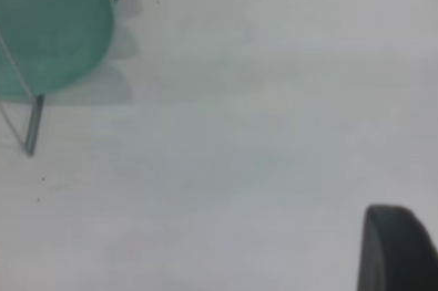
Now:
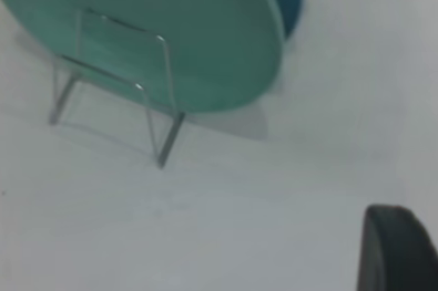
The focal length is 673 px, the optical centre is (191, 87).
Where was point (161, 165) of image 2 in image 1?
[30, 152]
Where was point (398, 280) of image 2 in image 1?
on the gripper
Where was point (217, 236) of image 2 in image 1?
[104, 205]
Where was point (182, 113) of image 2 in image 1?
[39, 97]
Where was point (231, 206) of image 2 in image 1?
[111, 173]
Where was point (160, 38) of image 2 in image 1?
out of view
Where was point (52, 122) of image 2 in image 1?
out of view
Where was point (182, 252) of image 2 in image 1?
[72, 232]
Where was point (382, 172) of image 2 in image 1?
[249, 101]
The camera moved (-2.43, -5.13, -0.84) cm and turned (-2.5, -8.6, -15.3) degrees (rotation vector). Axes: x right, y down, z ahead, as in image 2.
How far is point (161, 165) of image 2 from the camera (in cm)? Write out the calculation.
Same point in image 1: (30, 152)
Lens distortion: small
With the camera's turn undone = (30, 152) rotated by (2.5, 8.6, 15.3) degrees = (126, 91)
Shift in y = 91 - 165 = -74 px
Pixels from centre = 91 - 87 = 4 px
Depth = (focal length * move down - pixels from centre * move ahead) / shift = (673 * (-5.13) - 4 * (-0.84)) / (-74) = (-3452.49 - (-3.36)) / (-74) = -3449.13 / (-74) = 46.6 cm
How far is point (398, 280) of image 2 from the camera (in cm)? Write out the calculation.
Same point in image 1: it moves with the camera, so can't triangulate
Depth by eye ≈ 9.7 cm
